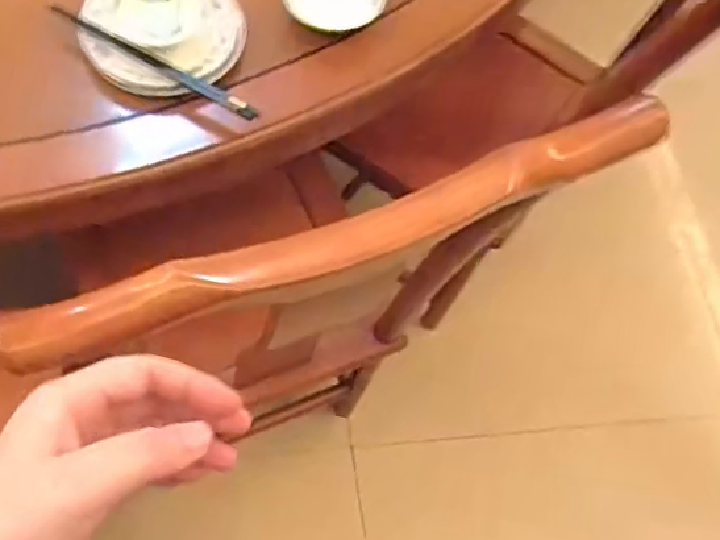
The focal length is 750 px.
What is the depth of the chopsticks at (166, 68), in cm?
79.3
